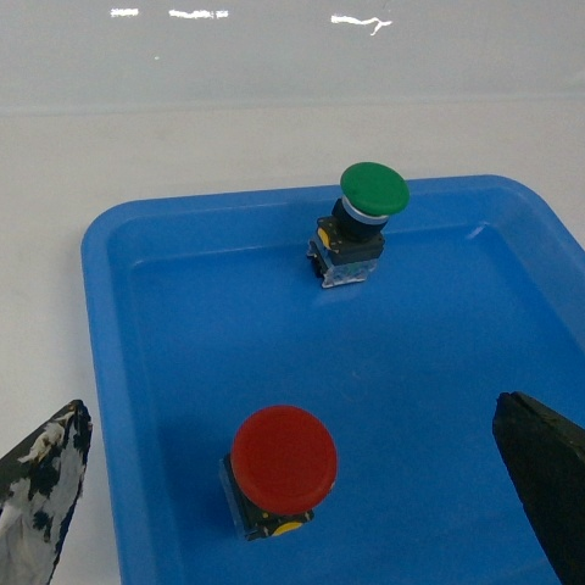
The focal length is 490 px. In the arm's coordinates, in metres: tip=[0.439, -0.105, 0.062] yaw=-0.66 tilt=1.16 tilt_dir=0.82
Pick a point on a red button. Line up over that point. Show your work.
Red button: pixel (282, 460)
Going straight down, the gripper lands at: (218, 542)
Error right in the image ≈ 0.015 m
Error up in the image ≈ 0.017 m
Image right, in the arm's axes = (cos(yaw), sin(yaw)) = (cos(-0.66), sin(-0.66)) = (0.790, -0.613)
Image up, in the arm's axes = (-sin(yaw), cos(yaw)) = (0.613, 0.790)
Move = error right · image right + error up · image up = 0.015 · (0.790, -0.613) + 0.017 · (0.613, 0.790) = (0.022, 0.004) m
New position = tip + move = (0.439, -0.105) + (0.022, 0.004) = (0.461, -0.101) m
Length of the move = √(0.022² + 0.004²) = 0.022 m
Lined up before the move (within 0.02 m)? 0.022 ≥ 0.02, so no
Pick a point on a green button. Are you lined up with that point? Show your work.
Green button: pixel (374, 189)
Going straight down, the gripper lands at: (218, 542)
Error right in the image ≈ 0.074 m
Error up in the image ≈ 0.165 m
Image right, in the arm's axes = (cos(yaw), sin(yaw)) = (cos(-0.66), sin(-0.66)) = (0.790, -0.613)
Image up, in the arm's axes = (-sin(yaw), cos(yaw)) = (0.613, 0.790)
Move = error right · image right + error up · image up = 0.074 · (0.790, -0.613) + 0.165 · (0.613, 0.790) = (0.160, 0.085) m
New position = tip + move = (0.439, -0.105) + (0.160, 0.085) = (0.599, -0.020) m
Length of the move = √(0.160² + 0.085²) = 0.181 m
Lined up (within 0.02 m)? 0.181 ≥ 0.02, so no
